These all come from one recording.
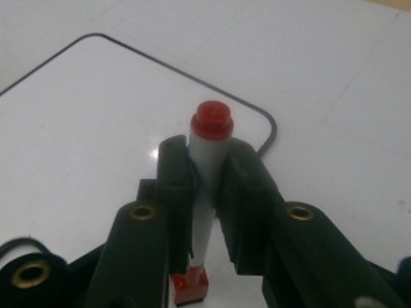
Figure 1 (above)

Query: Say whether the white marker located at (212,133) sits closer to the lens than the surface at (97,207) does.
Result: Yes.
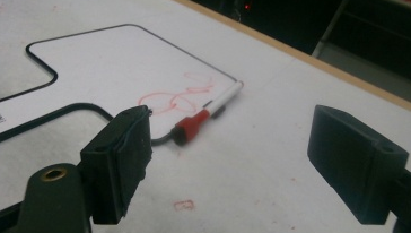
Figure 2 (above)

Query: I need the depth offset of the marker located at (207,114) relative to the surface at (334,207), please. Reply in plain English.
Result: The range offset of the marker located at (207,114) beyond the surface at (334,207) is 0.042 m.
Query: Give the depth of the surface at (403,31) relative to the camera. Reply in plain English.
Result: Seen from the camera, the surface at (403,31) lies at a depth of 1.306 m.
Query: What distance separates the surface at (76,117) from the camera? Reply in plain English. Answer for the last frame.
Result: The estimated depth of the surface at (76,117) from the camera is 0.215 m.
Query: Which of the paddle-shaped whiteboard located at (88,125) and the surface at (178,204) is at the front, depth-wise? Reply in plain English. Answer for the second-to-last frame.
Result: Of the paddle-shaped whiteboard located at (88,125) and the surface at (178,204), the lower depth value goes to the surface at (178,204).
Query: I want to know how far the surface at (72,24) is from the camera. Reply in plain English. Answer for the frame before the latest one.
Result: From the lens, the surface at (72,24) is about 0.311 m away.
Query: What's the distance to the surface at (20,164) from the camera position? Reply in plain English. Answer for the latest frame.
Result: The z-distance from the camera to the surface at (20,164) is 0.173 m.
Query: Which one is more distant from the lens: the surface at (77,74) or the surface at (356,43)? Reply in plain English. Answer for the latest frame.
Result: Comparing how far the surface at (77,74) and the surface at (356,43) are from the camera, the farther is the surface at (356,43).
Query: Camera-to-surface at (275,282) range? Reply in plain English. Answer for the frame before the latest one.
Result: The photo places the surface at (275,282) at a depth of 0.073 m.
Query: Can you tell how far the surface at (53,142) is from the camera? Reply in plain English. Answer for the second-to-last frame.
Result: Seen from the camera, the surface at (53,142) lies at a depth of 0.221 m.
